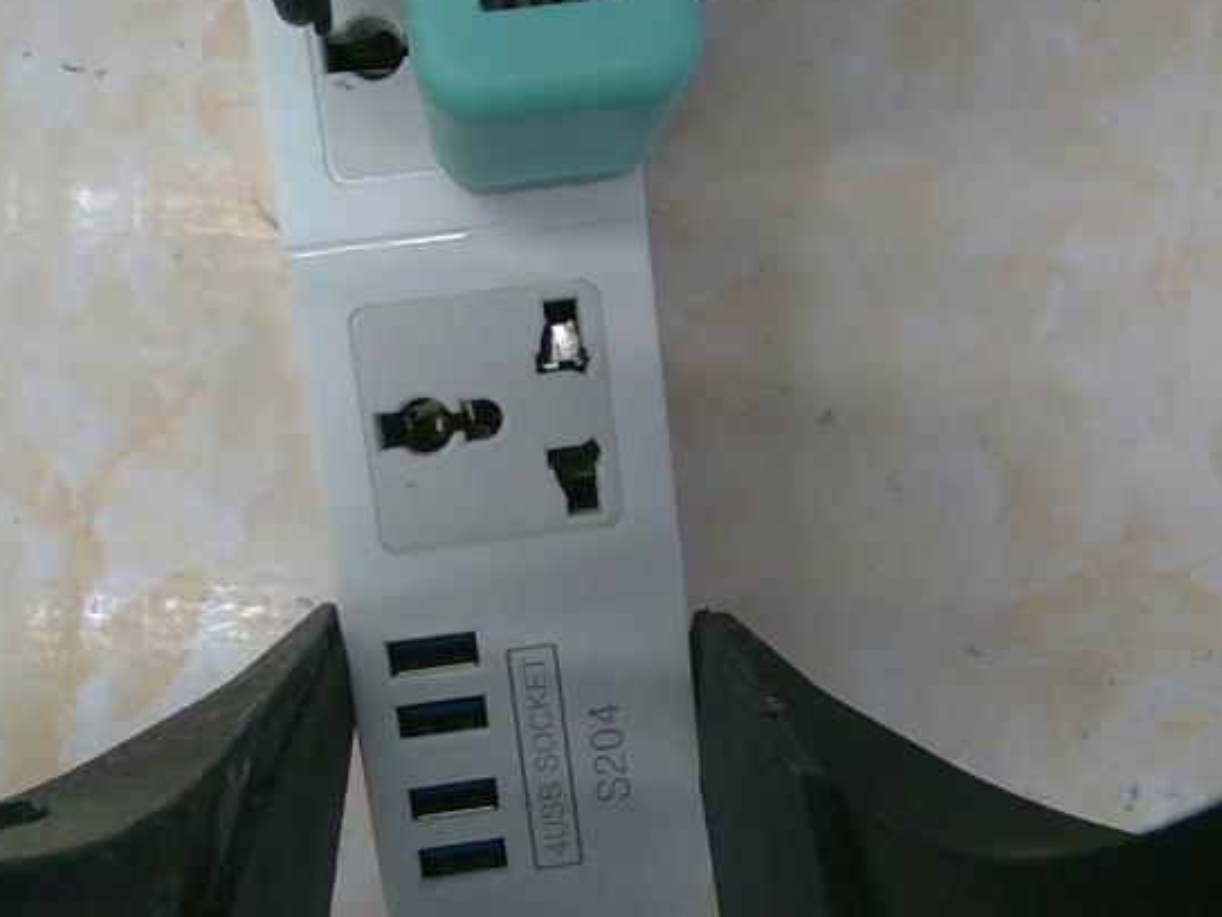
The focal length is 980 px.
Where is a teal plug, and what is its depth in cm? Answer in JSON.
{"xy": [551, 28], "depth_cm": 8.2}
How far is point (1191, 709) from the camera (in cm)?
17.7
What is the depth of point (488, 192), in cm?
12.4
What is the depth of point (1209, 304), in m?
0.167
